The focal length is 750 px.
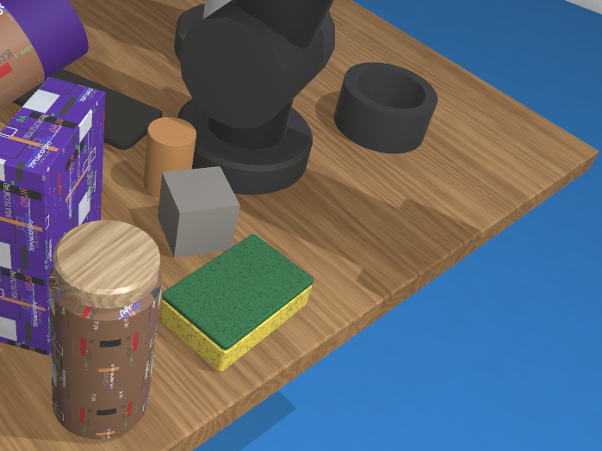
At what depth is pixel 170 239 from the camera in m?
0.615

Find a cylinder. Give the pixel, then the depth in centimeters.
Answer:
(167,150), 62.8 centimeters

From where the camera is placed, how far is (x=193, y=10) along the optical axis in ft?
2.813

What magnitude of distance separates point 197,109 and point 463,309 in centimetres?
125.4

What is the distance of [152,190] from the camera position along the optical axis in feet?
2.170

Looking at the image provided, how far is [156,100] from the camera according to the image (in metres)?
0.773

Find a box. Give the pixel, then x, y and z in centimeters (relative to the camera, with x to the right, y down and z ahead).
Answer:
[39,201], at (-15.0, -1.4, 42.7)

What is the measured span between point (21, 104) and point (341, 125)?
0.322 metres

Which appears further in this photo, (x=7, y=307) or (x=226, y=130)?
(x=226, y=130)

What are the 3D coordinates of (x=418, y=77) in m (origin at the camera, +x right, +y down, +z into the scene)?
(0.128, -0.162, 0.820)

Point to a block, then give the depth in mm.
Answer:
(197, 211), 587 mm

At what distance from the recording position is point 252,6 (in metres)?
0.596

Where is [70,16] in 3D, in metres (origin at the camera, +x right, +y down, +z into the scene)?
(-0.164, -0.148, 0.530)

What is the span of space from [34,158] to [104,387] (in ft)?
0.456

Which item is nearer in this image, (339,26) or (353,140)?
(353,140)

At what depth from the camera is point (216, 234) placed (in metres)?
0.615

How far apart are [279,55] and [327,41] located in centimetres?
8.8

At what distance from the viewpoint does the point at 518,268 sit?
197.7 cm

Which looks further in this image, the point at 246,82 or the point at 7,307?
the point at 246,82

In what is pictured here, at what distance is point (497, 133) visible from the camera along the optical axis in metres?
0.859
